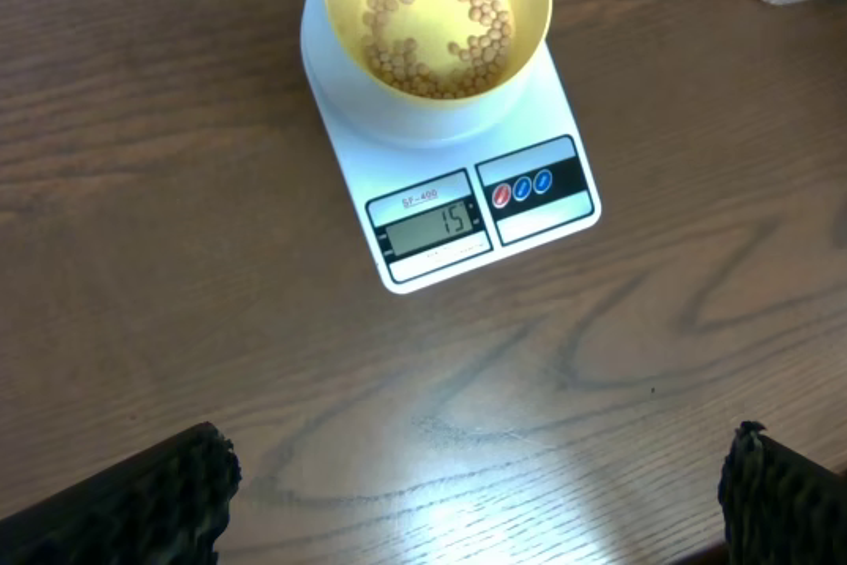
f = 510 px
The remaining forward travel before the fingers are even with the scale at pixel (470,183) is 0.250 m.
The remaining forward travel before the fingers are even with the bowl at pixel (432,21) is 0.271 m.
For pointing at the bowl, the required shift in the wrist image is up.
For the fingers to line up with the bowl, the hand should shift 0.030 m to the left.
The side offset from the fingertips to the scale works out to 0.008 m to the left.
